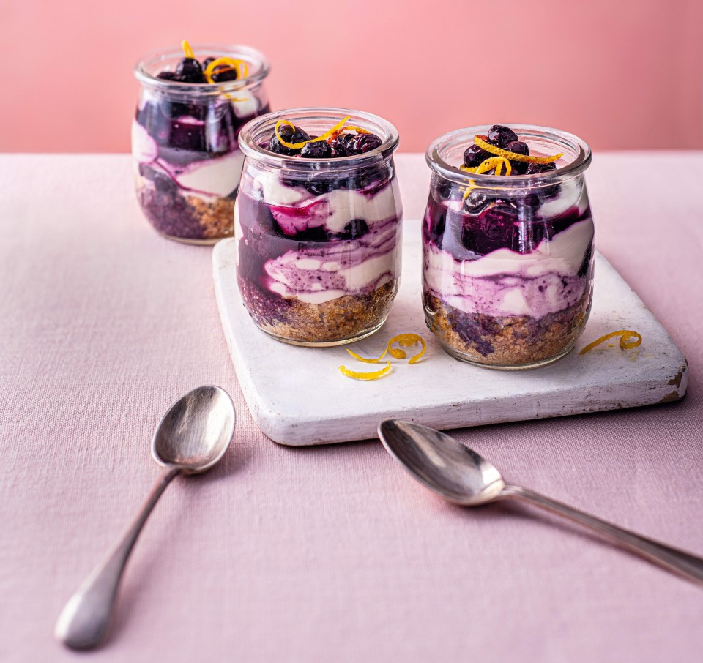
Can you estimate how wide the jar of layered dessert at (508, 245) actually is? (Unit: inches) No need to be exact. approximately 3 in
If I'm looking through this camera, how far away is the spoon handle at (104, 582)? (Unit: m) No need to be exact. approximately 0.46 m
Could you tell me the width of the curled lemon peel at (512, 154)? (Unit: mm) approximately 3 mm
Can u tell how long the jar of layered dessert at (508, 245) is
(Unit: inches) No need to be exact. approximately 4 in
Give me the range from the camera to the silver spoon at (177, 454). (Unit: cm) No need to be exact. approximately 52 cm
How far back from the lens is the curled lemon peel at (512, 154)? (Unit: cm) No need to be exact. approximately 54 cm
